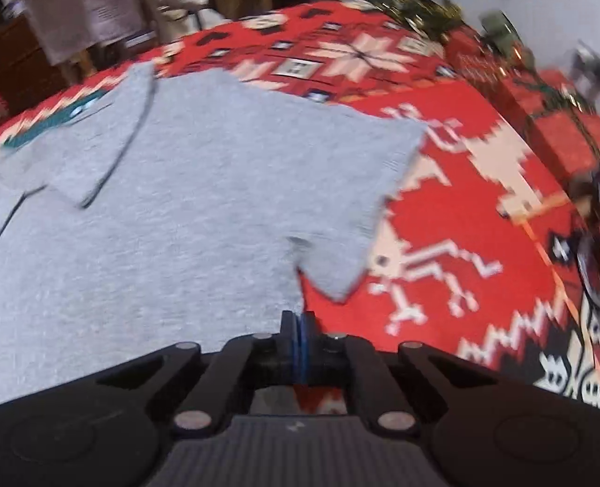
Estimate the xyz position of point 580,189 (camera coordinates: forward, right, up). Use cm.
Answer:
(58.8, 63.7, 11.6)

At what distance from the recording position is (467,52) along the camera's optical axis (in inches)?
37.31

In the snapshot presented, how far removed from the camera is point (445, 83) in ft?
0.875

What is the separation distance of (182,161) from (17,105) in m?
1.809

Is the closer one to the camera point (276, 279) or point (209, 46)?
point (276, 279)

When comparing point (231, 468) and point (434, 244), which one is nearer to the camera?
point (231, 468)

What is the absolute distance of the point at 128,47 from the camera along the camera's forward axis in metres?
1.165

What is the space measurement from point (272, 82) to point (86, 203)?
0.187 meters

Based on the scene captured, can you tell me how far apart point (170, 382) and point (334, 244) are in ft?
0.414

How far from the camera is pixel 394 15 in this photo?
3.628 ft

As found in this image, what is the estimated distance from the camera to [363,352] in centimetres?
8.9

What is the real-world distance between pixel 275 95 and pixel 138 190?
0.135 meters

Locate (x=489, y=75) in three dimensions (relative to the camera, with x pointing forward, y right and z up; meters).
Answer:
(0.843, 0.576, 0.501)

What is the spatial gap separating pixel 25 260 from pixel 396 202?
0.915 ft

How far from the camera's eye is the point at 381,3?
43.77 inches

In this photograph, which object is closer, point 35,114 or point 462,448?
point 462,448

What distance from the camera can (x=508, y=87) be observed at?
2.414ft

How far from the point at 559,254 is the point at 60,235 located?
353mm

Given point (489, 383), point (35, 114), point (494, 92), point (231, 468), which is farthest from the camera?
point (494, 92)

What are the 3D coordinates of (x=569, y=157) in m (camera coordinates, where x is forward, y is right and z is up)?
(0.588, 0.608, 0.188)

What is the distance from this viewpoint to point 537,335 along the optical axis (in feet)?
0.520

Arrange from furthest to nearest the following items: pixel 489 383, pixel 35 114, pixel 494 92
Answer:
pixel 494 92, pixel 35 114, pixel 489 383

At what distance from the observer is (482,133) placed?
234 mm
